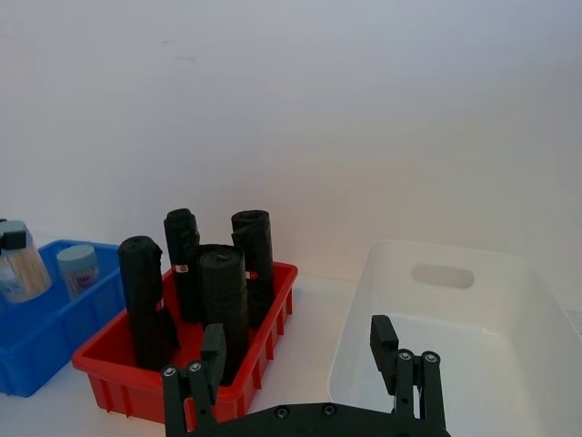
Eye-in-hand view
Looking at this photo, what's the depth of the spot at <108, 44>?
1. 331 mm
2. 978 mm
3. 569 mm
3
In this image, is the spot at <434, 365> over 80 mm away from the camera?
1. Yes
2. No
1
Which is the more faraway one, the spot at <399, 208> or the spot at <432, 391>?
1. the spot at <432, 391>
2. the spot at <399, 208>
2
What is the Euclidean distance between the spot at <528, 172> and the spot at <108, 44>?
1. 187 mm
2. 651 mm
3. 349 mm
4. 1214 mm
2
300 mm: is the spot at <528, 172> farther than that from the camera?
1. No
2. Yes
2
